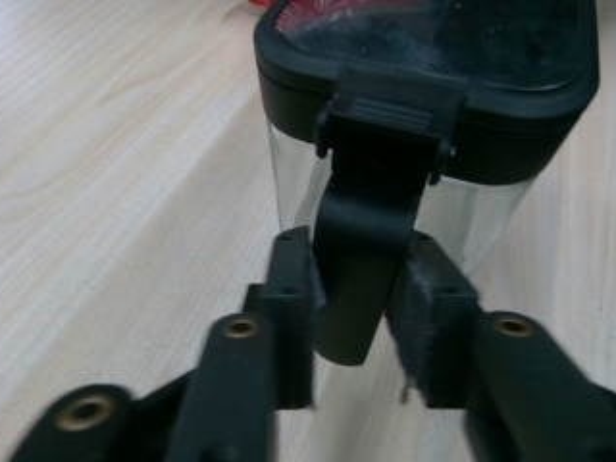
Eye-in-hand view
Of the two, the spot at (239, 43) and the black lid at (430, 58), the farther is the spot at (239, 43).
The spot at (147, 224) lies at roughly 0.17m from the camera.
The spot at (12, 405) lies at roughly 0.13m from the camera.
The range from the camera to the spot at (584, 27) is 0.07m.
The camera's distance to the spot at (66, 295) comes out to 0.15m.
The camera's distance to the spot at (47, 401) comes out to 0.13m.
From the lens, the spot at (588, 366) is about 0.13m away.
